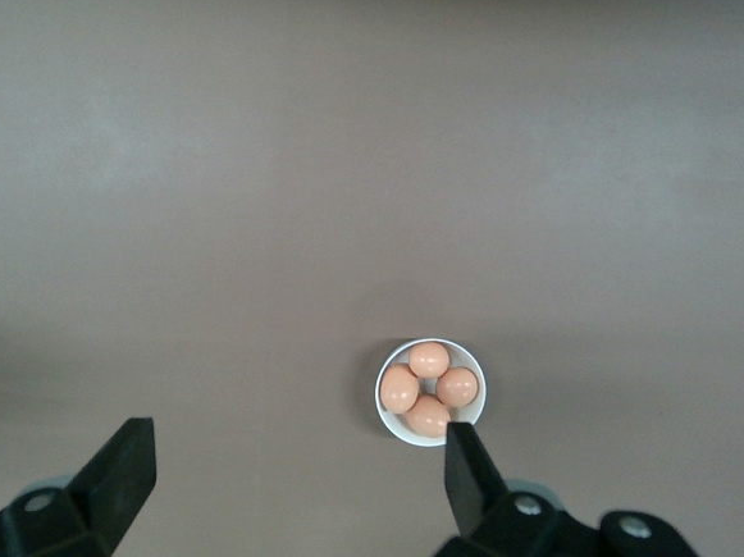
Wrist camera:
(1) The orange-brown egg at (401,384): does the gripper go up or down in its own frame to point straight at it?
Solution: down
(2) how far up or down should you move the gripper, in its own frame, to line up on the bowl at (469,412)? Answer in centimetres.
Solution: down 15.8 centimetres
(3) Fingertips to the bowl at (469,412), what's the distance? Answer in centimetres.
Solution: around 42.1 centimetres
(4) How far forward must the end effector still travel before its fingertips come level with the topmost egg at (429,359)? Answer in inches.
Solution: around 13.7 inches
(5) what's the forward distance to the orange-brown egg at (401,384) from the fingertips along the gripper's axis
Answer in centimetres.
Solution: around 34.8 centimetres
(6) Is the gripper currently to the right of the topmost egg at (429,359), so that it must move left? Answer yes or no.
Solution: no
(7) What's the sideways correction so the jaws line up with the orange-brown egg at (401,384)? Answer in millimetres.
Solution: right 82 millimetres
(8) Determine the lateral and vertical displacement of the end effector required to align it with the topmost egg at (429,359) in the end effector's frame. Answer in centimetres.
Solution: right 11.1 centimetres; down 9.4 centimetres
